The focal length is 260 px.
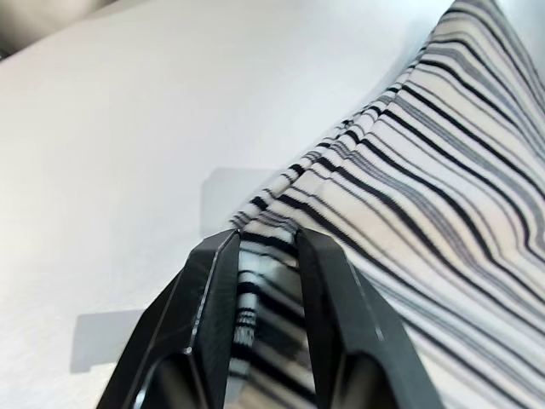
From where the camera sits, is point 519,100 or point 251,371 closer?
point 251,371

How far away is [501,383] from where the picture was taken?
10.2 cm

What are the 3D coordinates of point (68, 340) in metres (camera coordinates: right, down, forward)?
(-0.072, 0.043, 0.091)

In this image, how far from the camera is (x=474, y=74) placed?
0.505 ft

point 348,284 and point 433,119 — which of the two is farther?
point 433,119

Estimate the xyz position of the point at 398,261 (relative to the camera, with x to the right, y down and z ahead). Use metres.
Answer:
(0.055, 0.018, 0.111)

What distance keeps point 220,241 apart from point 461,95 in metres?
0.164

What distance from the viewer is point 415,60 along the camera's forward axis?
15.7 cm

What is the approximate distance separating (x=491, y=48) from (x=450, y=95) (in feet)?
0.170

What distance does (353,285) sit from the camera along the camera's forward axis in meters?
0.065

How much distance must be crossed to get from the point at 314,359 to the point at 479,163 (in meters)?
0.136

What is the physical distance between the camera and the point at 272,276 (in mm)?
100

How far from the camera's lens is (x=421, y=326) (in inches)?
4.20

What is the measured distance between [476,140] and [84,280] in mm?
199

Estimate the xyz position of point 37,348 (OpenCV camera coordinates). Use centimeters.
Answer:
(-8.1, 4.4, 8.8)

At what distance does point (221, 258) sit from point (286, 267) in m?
0.033

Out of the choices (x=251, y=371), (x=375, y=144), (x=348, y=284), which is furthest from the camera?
(x=375, y=144)

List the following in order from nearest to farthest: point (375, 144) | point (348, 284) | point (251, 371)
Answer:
1. point (348, 284)
2. point (251, 371)
3. point (375, 144)

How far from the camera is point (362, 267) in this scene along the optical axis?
11.0cm

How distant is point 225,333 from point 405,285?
0.079m

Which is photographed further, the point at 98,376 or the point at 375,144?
the point at 375,144

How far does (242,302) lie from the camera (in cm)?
9.6

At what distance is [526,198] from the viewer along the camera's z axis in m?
0.139
